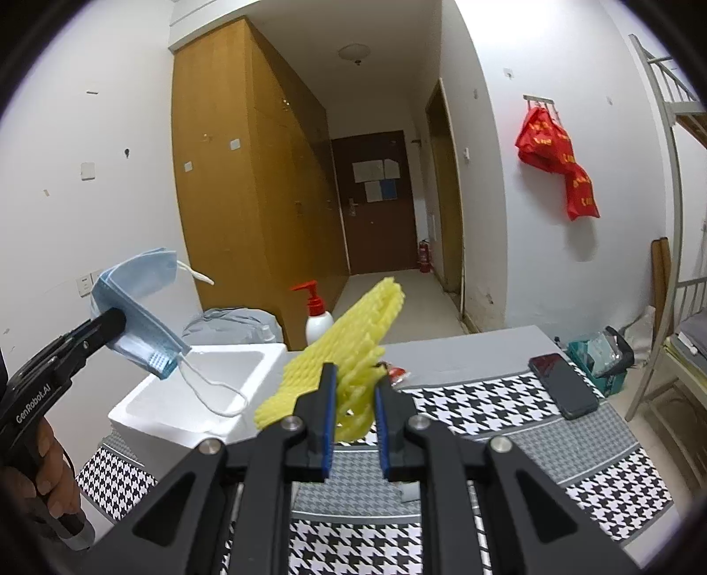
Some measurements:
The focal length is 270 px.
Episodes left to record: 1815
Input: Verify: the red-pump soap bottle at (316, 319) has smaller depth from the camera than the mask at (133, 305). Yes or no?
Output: No.
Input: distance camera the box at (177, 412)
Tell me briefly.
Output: 267 millimeters or so.
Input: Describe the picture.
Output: Grippers reach over a table with a patterned cloth, holding a face mask and a piece of yellow netting, in a room with a tall wooden cupboard and a bunk bed.
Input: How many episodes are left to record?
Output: 1815 episodes
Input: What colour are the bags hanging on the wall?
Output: The hanging bags are red.
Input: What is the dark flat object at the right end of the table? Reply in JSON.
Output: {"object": "smartphone"}
